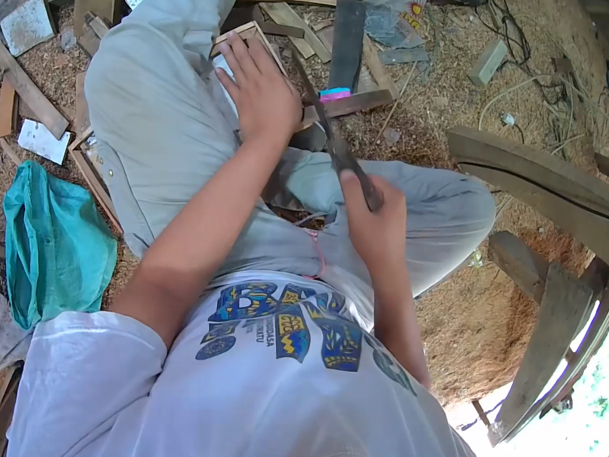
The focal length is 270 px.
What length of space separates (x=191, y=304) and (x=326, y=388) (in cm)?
19.7

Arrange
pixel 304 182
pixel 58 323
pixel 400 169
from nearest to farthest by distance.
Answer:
pixel 58 323 → pixel 400 169 → pixel 304 182

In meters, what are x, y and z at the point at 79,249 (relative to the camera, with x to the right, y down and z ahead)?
(-0.575, 0.045, 0.525)

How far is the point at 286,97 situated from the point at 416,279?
37.1 cm

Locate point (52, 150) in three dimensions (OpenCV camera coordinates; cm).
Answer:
(-65.5, -22.6, 46.8)

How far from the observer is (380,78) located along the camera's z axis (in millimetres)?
579

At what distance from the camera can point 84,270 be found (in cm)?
54.2

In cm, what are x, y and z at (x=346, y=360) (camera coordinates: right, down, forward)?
(4.1, 11.7, 22.3)

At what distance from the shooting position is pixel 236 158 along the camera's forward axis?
0.332 m

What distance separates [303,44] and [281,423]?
26.91 inches

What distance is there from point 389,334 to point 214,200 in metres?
0.266

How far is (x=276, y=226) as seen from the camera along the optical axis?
1.337ft

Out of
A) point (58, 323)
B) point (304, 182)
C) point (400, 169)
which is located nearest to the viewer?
point (58, 323)

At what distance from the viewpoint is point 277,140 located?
1.112ft

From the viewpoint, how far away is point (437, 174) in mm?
493

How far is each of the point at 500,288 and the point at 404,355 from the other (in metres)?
0.984

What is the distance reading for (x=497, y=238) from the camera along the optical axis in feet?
2.642

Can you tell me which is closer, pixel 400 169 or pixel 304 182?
pixel 400 169

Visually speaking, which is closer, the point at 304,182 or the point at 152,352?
the point at 152,352

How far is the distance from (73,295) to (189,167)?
1.896 ft

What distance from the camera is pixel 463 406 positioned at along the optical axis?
5.371 ft

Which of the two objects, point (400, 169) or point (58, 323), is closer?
point (58, 323)

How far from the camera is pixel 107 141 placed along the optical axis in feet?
0.825
